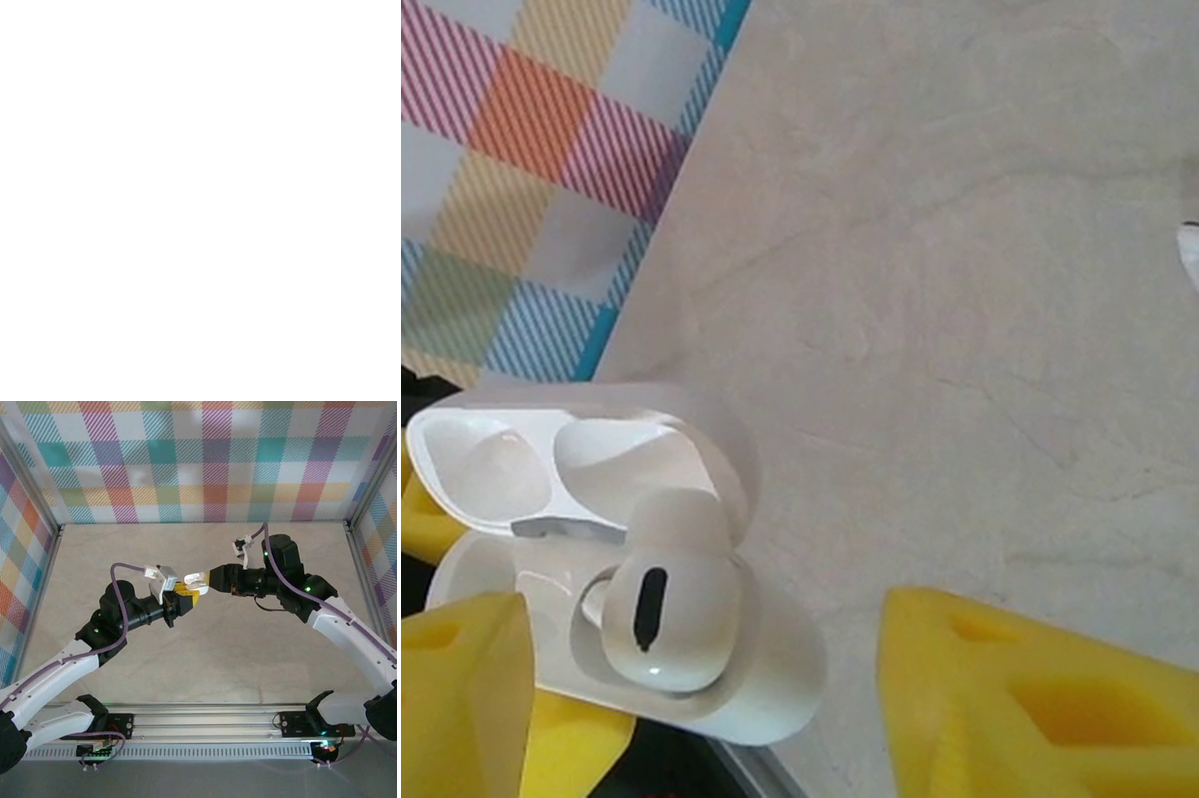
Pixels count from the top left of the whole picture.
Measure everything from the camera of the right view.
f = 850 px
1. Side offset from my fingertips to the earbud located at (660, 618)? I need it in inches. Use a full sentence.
Laterally, the earbud located at (660, 618) lies away from the gripper tips by 0.2 inches to the left.
